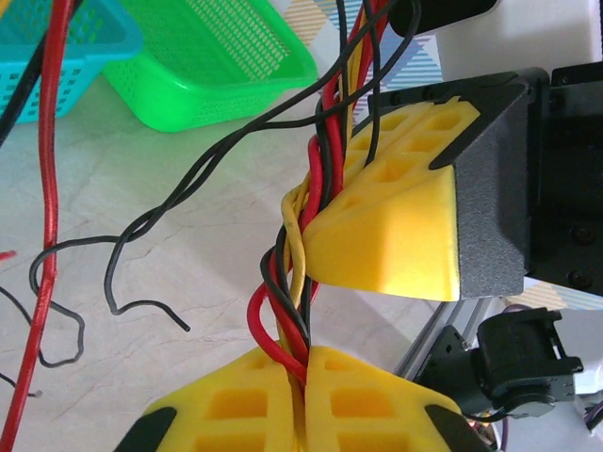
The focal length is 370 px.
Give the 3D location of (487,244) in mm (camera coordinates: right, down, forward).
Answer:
(48, 4, 93)

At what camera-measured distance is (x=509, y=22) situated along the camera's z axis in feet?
0.389

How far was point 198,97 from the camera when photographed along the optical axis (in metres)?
0.333

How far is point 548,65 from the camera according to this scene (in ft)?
0.386

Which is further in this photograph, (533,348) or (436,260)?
(533,348)

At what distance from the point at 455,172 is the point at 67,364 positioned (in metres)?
0.267

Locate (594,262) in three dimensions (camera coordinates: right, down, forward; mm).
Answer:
(86, 10, 106)

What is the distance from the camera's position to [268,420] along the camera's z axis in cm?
6.0

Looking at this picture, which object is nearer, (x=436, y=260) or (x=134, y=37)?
(x=436, y=260)

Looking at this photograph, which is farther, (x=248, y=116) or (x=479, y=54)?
(x=248, y=116)

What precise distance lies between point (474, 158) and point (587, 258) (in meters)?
0.055

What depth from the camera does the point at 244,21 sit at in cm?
51.2

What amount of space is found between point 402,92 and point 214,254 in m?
0.258

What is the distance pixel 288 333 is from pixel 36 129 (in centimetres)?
34.1

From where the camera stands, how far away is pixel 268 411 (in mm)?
63

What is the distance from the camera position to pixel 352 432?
0.058 meters

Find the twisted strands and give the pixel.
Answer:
(297, 282)

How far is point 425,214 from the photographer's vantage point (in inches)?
3.27
